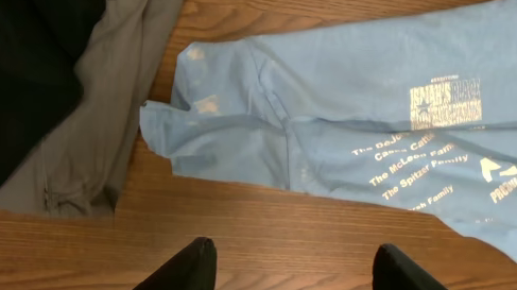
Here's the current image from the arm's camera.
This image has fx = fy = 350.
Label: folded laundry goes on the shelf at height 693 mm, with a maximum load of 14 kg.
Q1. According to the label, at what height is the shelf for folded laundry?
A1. The shelf for folded laundry is at a height of 693 mm.

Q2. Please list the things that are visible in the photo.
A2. Blue printed garment, grey fabric, black fabric, wooden surface, gripper fingertips

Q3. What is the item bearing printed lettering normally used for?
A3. It is normally worn as clothing.

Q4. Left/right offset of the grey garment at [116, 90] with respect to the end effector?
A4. Estimate: 5.6 inches left.

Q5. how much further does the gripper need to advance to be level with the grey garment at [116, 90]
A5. The grey garment at [116, 90]: 7.4 inches.

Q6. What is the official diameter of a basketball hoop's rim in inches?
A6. The official inside diameter of a basketball rim is 18 inches.

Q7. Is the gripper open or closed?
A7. The gripper is open.

